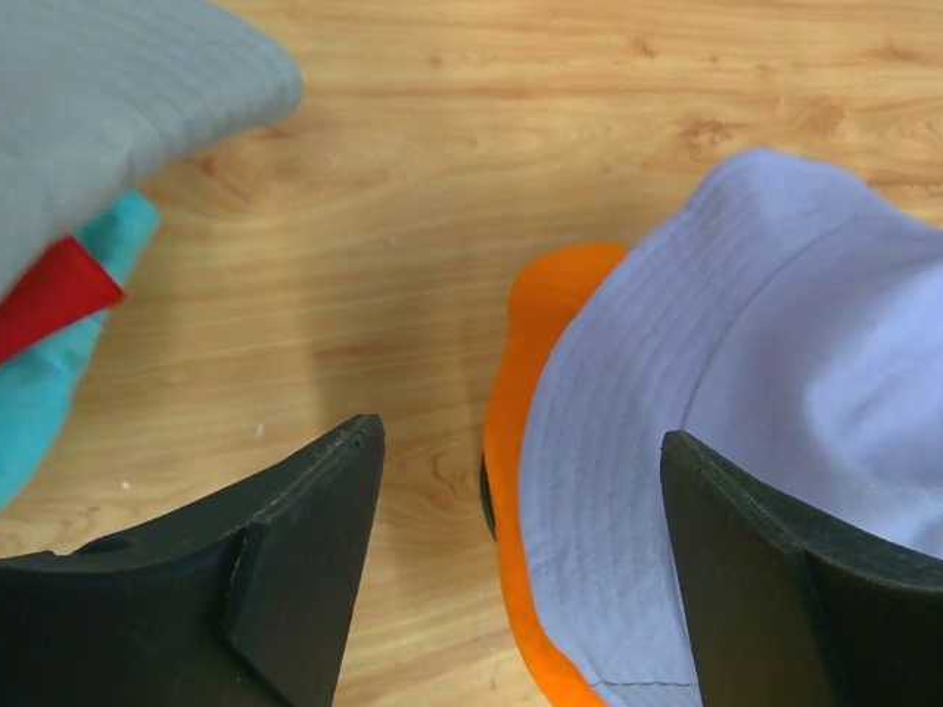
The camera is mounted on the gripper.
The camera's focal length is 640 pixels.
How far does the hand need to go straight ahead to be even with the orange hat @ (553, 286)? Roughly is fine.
12 centimeters
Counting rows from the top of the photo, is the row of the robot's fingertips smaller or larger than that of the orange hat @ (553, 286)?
larger
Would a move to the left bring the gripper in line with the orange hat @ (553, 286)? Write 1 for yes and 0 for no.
0
